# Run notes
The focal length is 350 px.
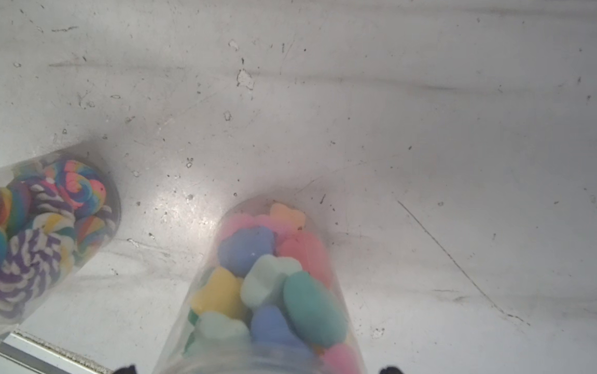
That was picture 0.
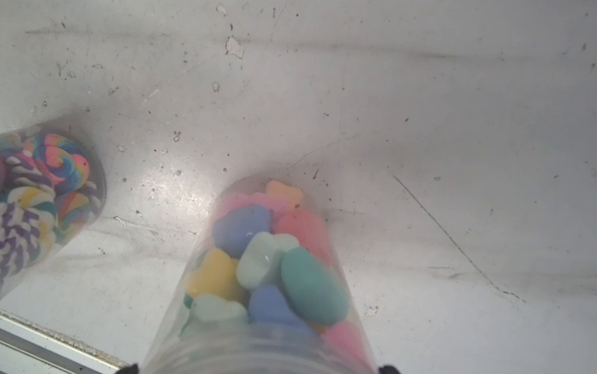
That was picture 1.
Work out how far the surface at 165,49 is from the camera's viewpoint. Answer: The depth is 15.4 centimeters.
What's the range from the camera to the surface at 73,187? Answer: Approximately 14.2 centimeters.
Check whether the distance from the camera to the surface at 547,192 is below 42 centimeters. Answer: yes
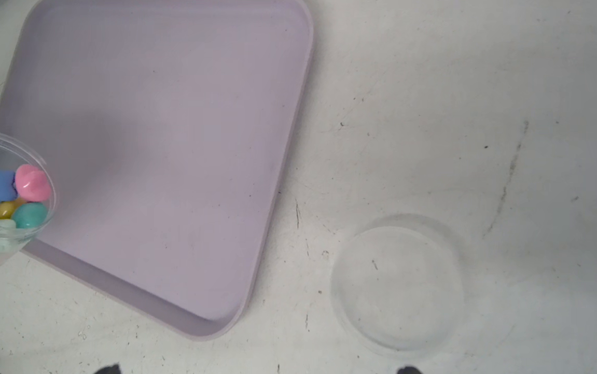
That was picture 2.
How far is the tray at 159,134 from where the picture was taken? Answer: Maybe 25.9 centimeters.
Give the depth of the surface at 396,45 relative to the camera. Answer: Approximately 22.3 centimeters.
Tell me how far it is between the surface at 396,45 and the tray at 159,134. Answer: Approximately 17.7 centimeters.
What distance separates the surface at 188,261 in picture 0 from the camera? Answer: It's about 18.7 centimeters away.
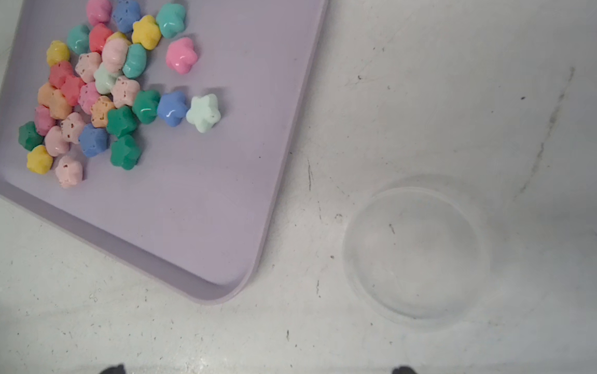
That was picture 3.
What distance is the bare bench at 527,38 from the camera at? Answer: Approximately 18.1 centimeters.
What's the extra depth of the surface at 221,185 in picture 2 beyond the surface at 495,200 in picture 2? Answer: The surface at 221,185 in picture 2 is 4.3 centimeters farther back.
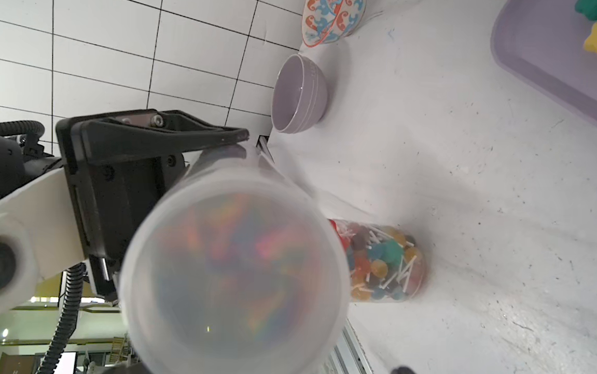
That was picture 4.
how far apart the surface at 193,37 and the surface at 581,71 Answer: Estimated: 57.4 centimeters.
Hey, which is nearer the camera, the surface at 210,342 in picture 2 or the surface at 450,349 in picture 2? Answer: The surface at 450,349 in picture 2 is the nearer one.
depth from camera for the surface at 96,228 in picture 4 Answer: Somewhere near 17.9 centimeters.
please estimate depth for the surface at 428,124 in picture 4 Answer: The depth is 38.4 centimeters.
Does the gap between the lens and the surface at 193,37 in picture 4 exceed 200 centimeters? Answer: no
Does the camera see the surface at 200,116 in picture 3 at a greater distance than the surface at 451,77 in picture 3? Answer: yes
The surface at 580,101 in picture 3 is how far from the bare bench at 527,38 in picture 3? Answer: Looks like 3.5 centimeters.
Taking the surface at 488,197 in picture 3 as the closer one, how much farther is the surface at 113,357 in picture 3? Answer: 6.3 centimeters.
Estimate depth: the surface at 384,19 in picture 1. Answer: Estimated at 15.8 centimeters.
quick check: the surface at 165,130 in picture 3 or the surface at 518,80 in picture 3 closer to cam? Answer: I'd say the surface at 518,80 in picture 3.
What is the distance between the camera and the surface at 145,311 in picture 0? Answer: 19.3 centimeters.
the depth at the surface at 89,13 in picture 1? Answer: 14.7 centimeters.
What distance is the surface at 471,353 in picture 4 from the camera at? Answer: Estimated at 31.2 centimeters.
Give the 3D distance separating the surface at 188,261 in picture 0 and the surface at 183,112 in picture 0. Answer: Approximately 7.6 centimeters.
